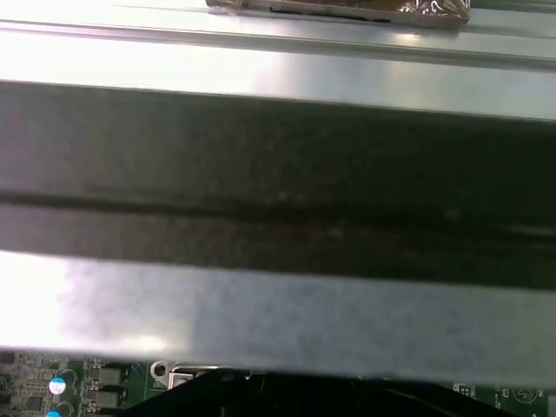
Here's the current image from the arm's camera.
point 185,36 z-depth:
20.8 cm
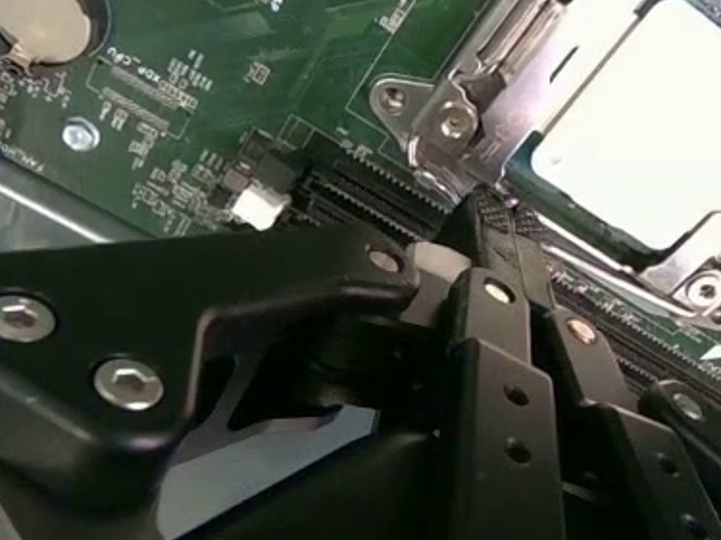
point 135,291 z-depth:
8.4 cm
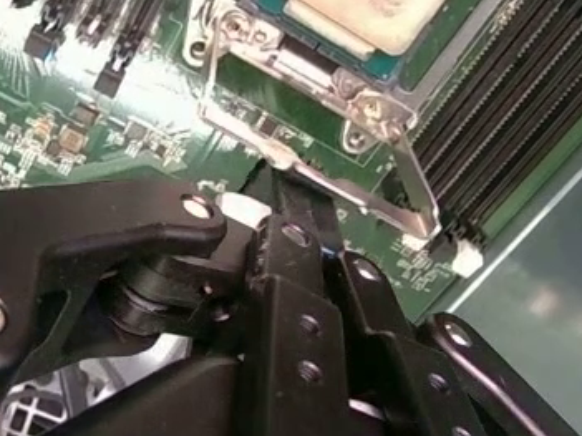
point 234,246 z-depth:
12.1 cm
